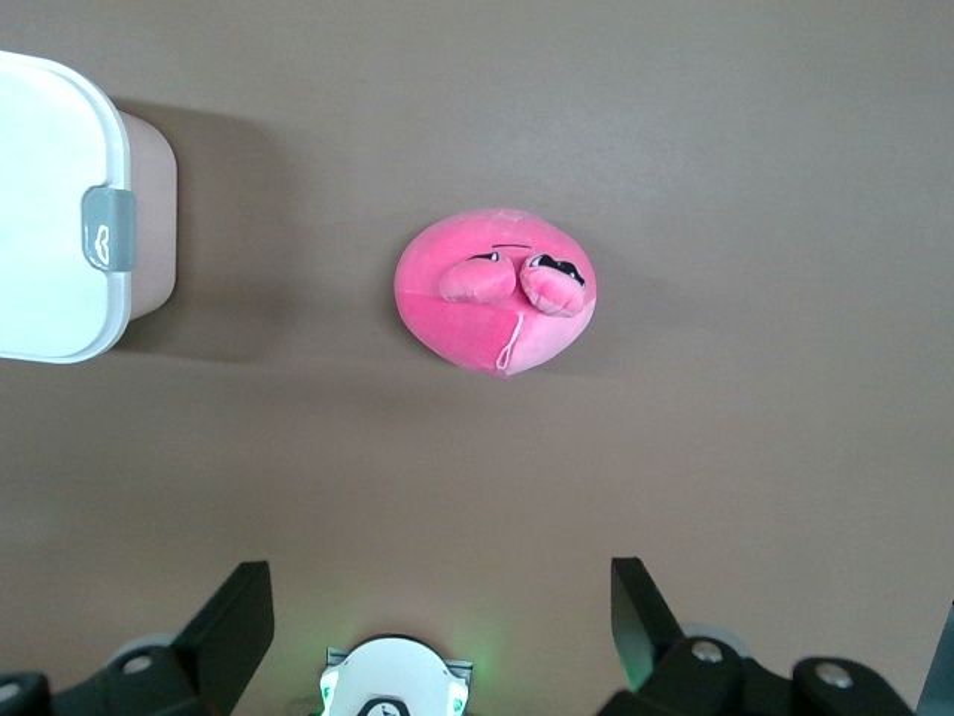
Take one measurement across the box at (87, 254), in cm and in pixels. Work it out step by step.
Actual span: about 22.1 cm
Edges: (87, 81), (87, 358)
Apparent span = 358 - 81 = 277 px
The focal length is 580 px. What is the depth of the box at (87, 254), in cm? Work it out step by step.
Distance from the camera = focal length * actual span / apparent span = 580 * 22.1 / 277 = 46.3 cm
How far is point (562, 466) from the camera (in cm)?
66.7
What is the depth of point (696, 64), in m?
0.56
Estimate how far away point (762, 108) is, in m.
0.57
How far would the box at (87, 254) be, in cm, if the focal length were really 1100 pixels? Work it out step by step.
Distance from the camera = focal length * actual span / apparent span = 1100 * 22.1 / 277 = 87.8 cm
